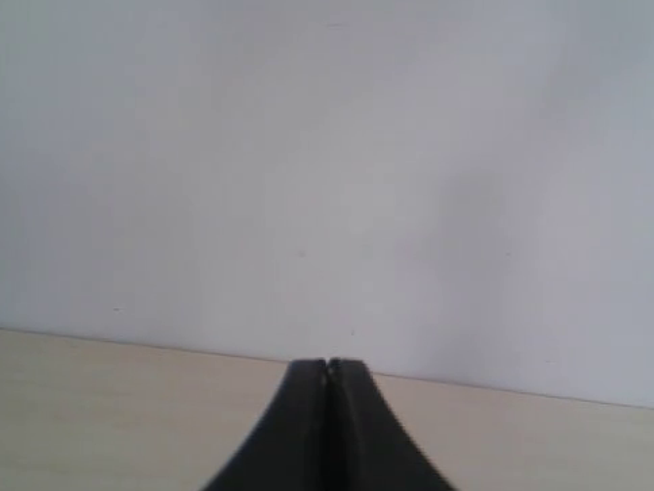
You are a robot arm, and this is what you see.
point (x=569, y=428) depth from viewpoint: 717mm
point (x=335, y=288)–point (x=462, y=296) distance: 142mm
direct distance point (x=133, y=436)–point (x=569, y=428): 453mm
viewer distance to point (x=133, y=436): 533mm
